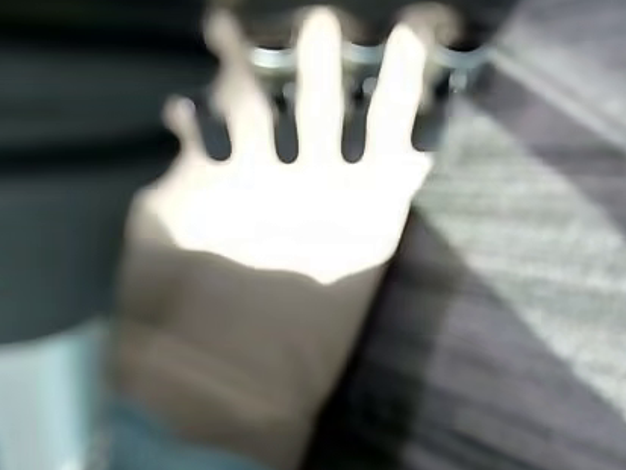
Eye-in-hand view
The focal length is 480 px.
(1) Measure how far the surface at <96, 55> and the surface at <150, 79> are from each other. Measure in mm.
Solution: 8
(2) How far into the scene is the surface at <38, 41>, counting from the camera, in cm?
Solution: 5.8
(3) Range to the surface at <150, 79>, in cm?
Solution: 6.9
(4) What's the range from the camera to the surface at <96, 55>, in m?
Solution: 0.063
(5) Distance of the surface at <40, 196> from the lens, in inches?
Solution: 2.7
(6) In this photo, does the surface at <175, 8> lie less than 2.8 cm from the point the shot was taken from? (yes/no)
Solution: No
